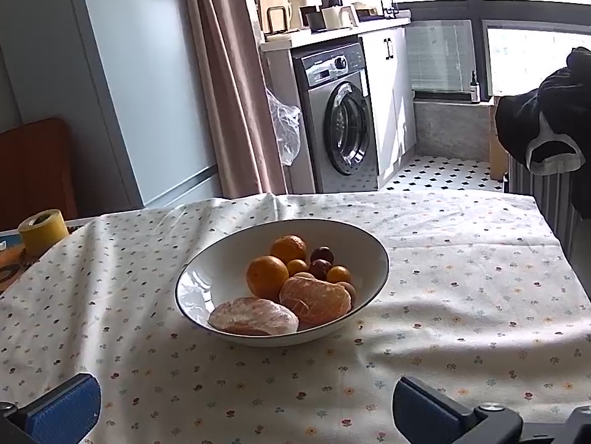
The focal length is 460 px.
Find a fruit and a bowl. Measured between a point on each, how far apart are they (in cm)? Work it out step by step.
Fruit: pixel (286, 287), depth ~ 42.2 cm
Bowl: pixel (376, 256), depth ~ 43.4 cm
Offset across the image ~ 9.5 cm
Depth offset = 43.4 - 42.2 = 1.2 cm
Total distance = sqrt(offset across the image**2 + depth offset**2) = sqrt(9.5**2 + 1.2**2) = 9.6 cm
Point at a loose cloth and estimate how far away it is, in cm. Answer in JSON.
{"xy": [232, 391], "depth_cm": 36.4}
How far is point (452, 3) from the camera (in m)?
2.231
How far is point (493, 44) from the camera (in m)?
2.241
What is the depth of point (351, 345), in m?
0.380
